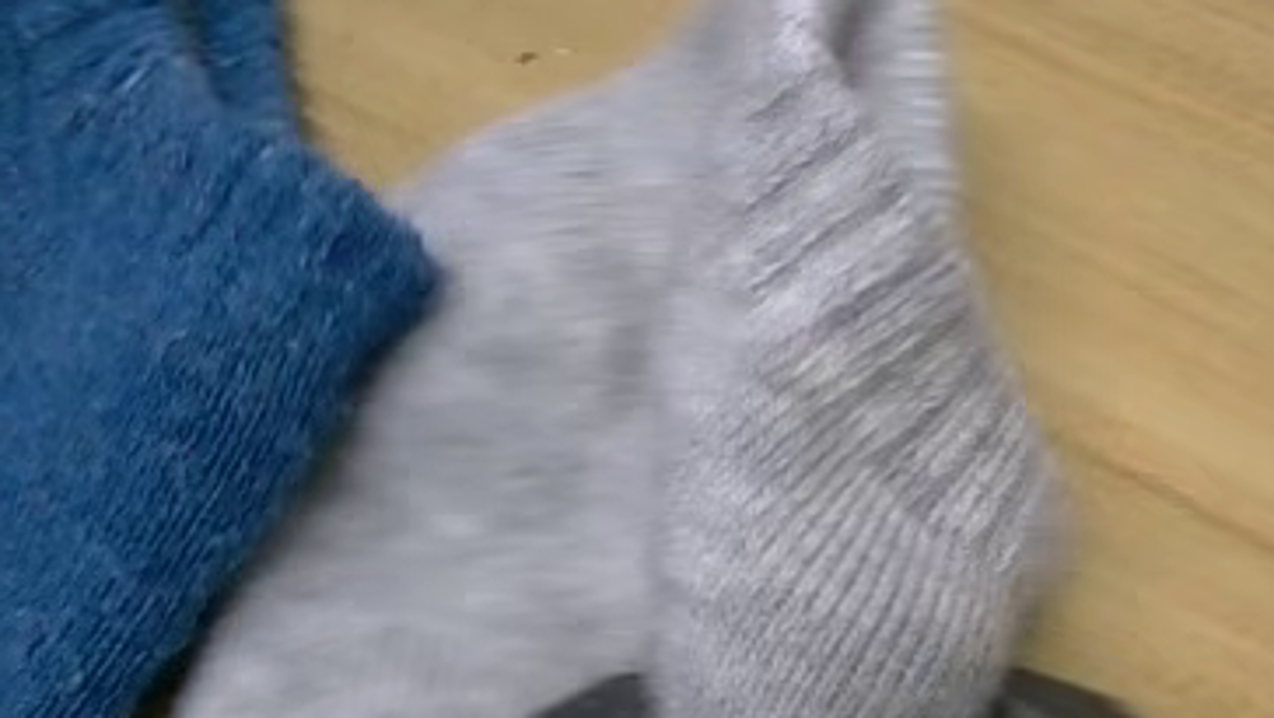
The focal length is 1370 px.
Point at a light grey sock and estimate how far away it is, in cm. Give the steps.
Pixel: (855, 492)
Edges: (656, 630), (1020, 630)
Apparent size = 1020 - 656 = 364 px
True size ~ 2.5 cm
Distance = focal length * true size / apparent size = 1370 * 2.5 / 364 = 9.4 cm
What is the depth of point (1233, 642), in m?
0.122
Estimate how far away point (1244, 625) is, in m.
0.123
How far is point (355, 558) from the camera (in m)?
0.118
